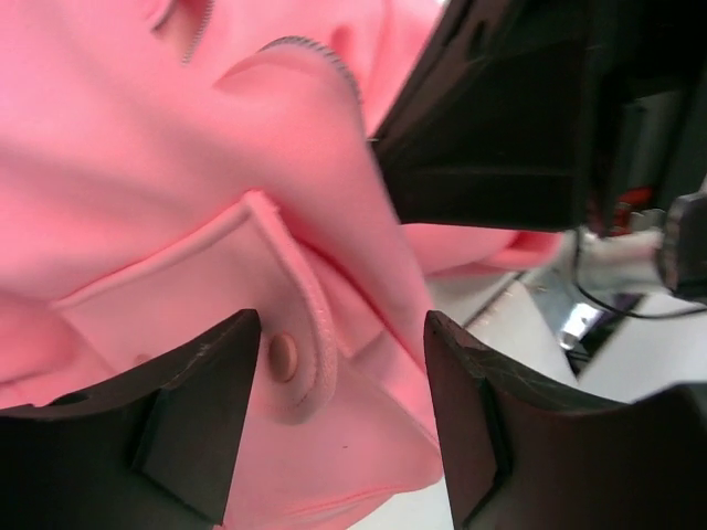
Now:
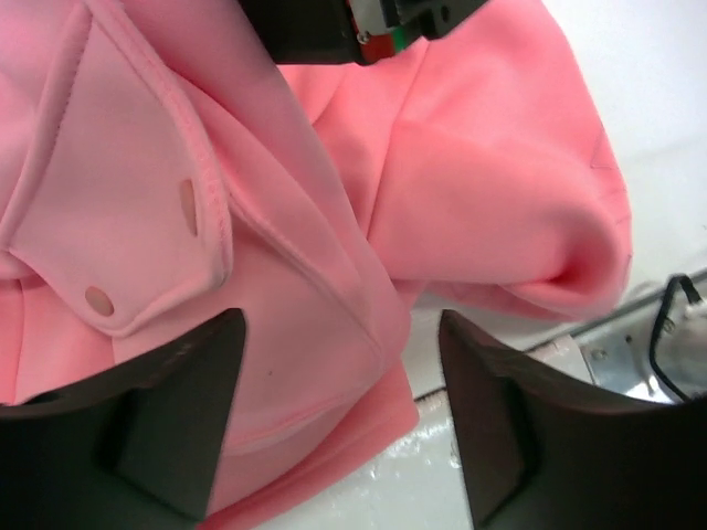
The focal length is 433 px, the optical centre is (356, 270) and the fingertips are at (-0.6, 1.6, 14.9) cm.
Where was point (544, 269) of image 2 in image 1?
[503, 241]
